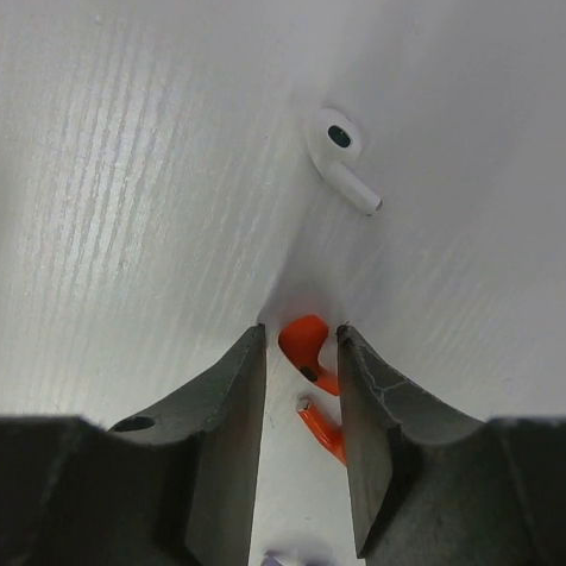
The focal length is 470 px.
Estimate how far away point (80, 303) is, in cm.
14.5
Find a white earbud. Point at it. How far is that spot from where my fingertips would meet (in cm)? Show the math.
Where the fingertips would meet: at (302, 334), depth ≈ 14.9 cm
White earbud: at (333, 134), depth ≈ 11.6 cm
Ahead = object depth - fingertip depth = 11.6 - 14.9 = -3.3 cm
Right of the fingertips ≈ 0.8 cm
Down from the fingertips ≈ -5.3 cm
Straight-line distance = sqrt(ahead^2 + right^2 + down^2) = sqrt((-3.3)^2 + 0.8^2 + (-5.3)^2) = 6.3 cm
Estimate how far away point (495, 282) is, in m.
0.148
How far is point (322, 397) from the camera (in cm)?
16.3
